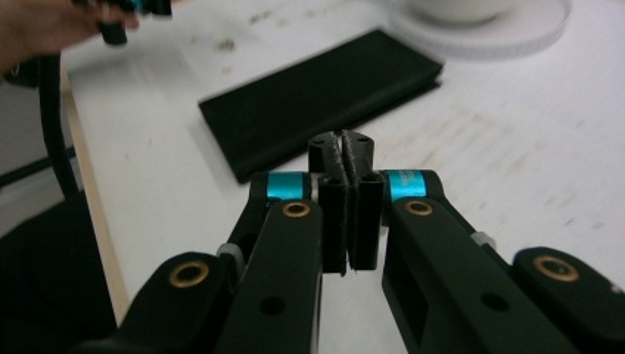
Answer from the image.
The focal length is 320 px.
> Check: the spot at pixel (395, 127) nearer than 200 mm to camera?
No.
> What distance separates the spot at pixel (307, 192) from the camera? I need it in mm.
Approximately 93 mm.
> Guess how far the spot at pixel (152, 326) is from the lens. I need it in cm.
Approximately 4.8 cm.
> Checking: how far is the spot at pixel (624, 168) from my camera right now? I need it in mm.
Approximately 197 mm.
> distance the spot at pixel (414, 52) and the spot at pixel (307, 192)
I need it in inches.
Approximately 9.1 in.
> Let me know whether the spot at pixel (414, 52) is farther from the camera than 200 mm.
Yes.
